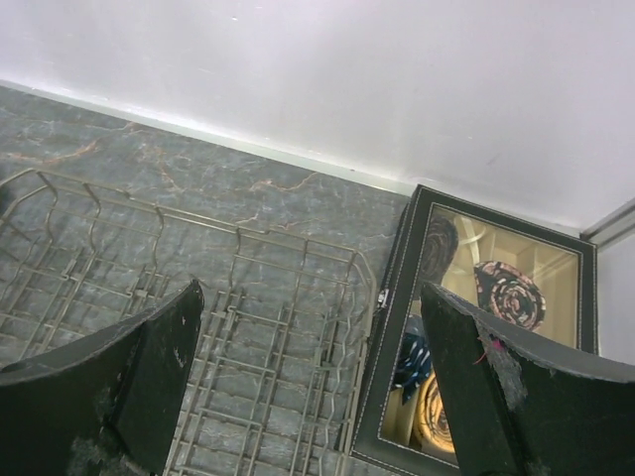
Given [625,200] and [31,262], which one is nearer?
[31,262]

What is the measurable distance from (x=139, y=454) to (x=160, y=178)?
1.749 feet

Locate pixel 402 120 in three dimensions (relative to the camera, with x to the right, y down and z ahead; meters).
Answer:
(0.117, -0.160, 0.524)

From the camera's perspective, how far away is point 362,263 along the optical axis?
540 millimetres

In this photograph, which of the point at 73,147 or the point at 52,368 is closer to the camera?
the point at 52,368

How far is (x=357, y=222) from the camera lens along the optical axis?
0.571 metres

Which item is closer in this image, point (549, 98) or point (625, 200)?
point (549, 98)

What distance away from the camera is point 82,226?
0.526m

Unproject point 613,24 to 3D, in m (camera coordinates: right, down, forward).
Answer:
(0.284, -0.205, 0.367)

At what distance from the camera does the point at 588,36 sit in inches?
14.99

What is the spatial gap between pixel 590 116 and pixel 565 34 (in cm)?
11.7

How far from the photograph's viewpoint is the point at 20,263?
0.490 meters

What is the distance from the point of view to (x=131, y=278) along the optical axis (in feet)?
1.637

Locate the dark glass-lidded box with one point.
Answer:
(556, 268)

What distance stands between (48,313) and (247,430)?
11.10 inches

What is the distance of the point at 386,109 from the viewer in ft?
1.691

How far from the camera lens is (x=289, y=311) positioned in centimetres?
49.8

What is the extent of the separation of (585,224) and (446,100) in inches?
12.98
